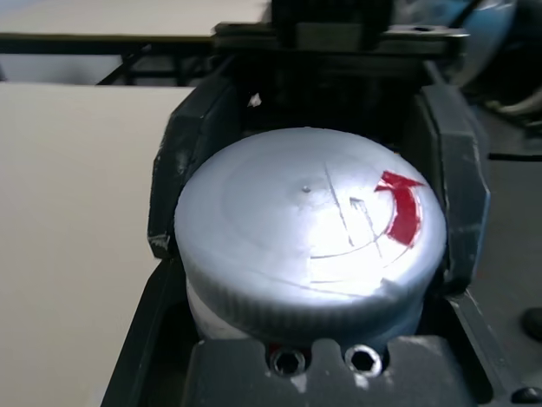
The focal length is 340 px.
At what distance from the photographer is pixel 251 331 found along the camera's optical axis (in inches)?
2.52

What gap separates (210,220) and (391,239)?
1.50 inches

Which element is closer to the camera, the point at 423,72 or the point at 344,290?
the point at 344,290

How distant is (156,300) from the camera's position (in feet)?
0.26

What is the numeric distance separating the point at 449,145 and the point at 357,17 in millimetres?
60

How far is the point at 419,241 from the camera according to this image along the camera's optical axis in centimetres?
7.0

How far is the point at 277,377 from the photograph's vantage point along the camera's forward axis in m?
0.05

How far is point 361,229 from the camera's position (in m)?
0.07

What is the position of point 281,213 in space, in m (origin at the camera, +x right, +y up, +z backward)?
(0.002, -0.002, -0.072)

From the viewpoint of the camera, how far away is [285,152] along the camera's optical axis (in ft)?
0.29

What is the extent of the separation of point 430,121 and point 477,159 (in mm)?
20

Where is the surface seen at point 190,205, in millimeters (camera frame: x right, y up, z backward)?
(-19, 0, -79)

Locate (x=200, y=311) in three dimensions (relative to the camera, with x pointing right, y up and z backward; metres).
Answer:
(-0.015, -0.023, -0.072)

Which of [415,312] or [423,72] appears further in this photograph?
[423,72]

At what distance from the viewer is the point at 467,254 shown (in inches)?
3.06

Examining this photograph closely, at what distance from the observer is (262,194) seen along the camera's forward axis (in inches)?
3.02

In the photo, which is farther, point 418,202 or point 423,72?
point 423,72

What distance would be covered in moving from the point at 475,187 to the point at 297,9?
8.6 centimetres

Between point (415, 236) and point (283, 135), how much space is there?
43mm

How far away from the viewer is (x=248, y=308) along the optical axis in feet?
0.20
